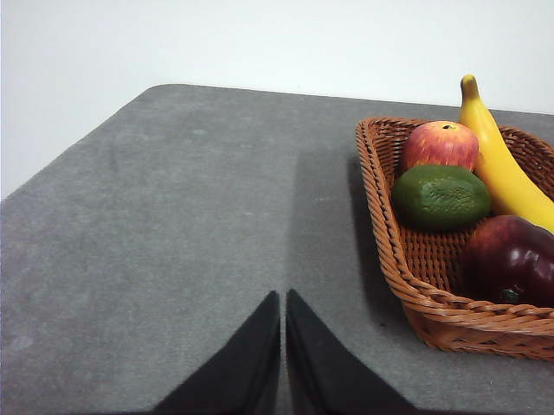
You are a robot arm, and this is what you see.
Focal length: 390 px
Q: For this image, determine the depth of the point at (491,244). Round it.
A: 26 cm
Q: So how far away from us is the point at (195,364) in this picture? Round it.
A: 23 cm
Q: The point at (459,382) — depth? Round it.
A: 24 cm
Q: Compute the depth of the point at (449,360) in camera coordinates. Round it.
A: 25 cm
Q: Estimate the real-world distance between the point at (457,369) and the point at (119,365). Round it.
A: 20 cm
Q: The point at (119,365) is how far from the camera? Round it.
A: 23 cm
